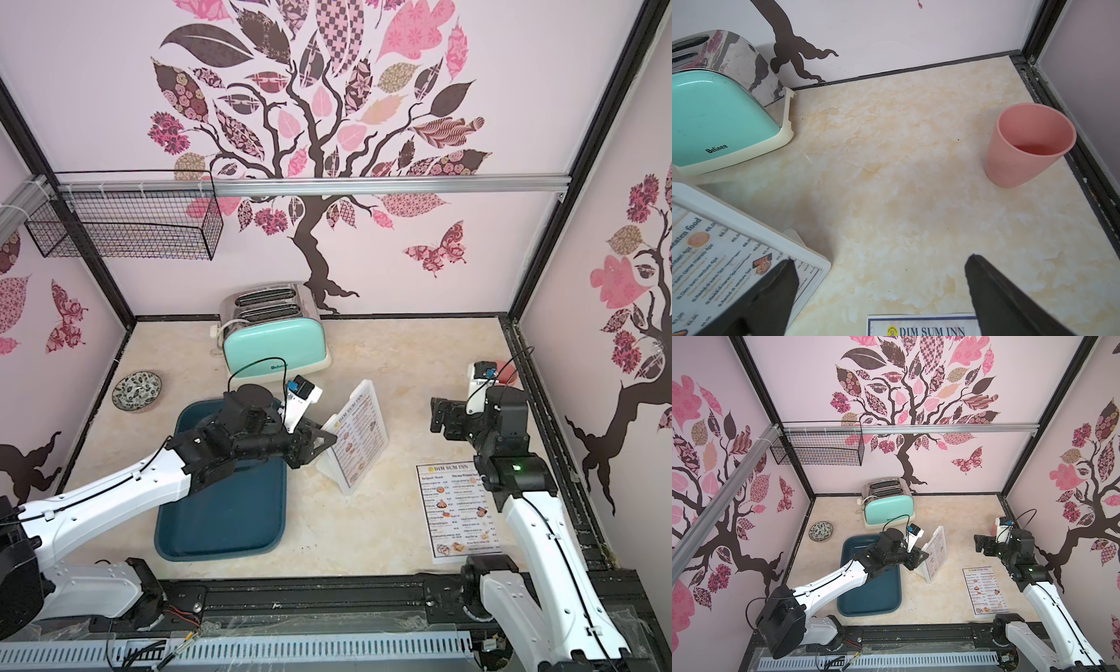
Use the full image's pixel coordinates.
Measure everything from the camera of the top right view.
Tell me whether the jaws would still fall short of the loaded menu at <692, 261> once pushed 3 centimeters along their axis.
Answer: yes
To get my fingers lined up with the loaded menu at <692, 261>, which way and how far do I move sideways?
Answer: 16.6 centimeters to the left
